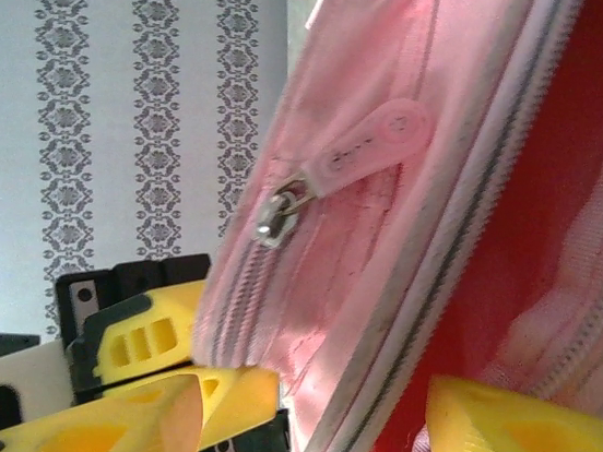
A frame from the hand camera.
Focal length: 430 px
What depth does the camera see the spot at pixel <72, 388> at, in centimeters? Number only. 16.8
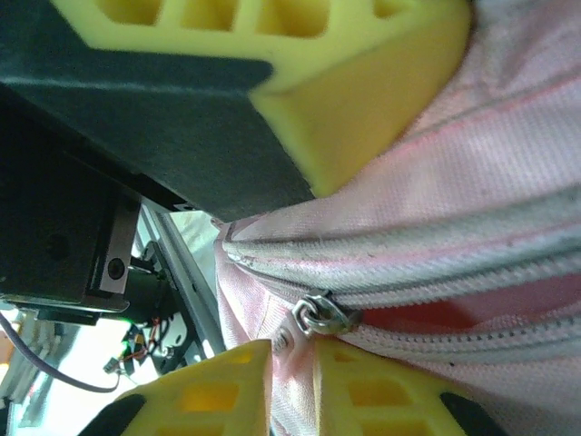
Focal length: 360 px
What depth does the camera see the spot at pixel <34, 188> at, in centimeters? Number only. 6.8
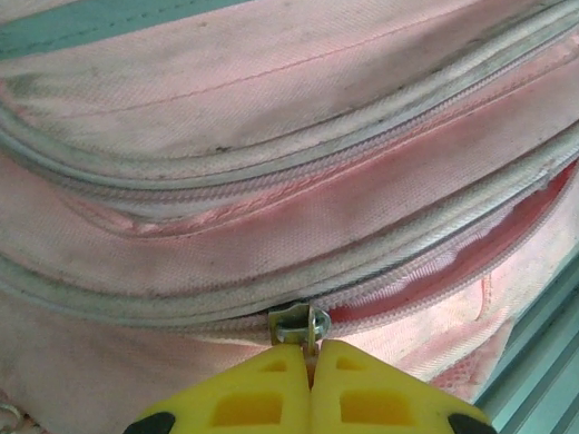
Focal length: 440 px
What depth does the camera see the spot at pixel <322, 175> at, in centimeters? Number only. 10.3
